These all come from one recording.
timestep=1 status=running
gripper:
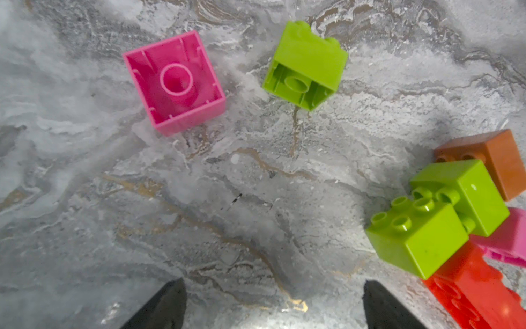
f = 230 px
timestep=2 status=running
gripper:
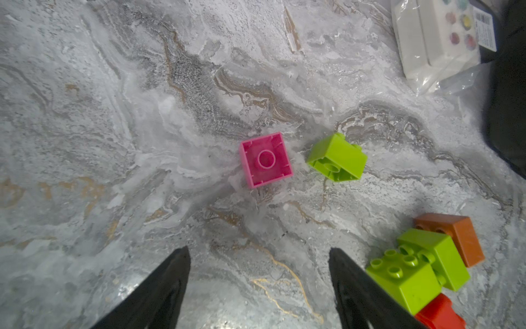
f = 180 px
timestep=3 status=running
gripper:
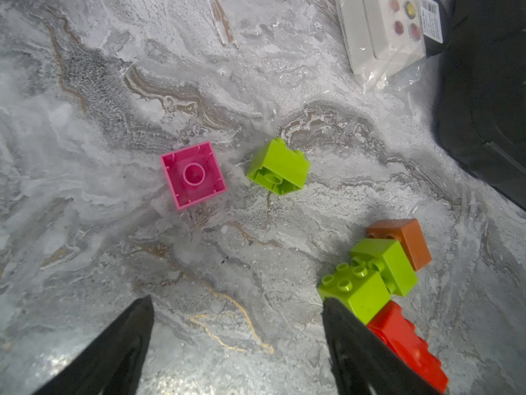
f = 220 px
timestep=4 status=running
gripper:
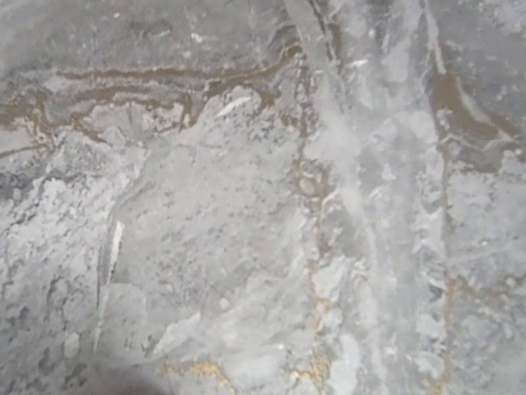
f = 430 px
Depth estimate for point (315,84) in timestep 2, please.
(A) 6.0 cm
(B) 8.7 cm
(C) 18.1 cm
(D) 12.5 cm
C
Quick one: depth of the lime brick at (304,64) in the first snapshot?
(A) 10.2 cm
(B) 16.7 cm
A
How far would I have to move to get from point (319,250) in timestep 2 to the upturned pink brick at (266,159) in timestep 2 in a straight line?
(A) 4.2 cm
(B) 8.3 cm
B
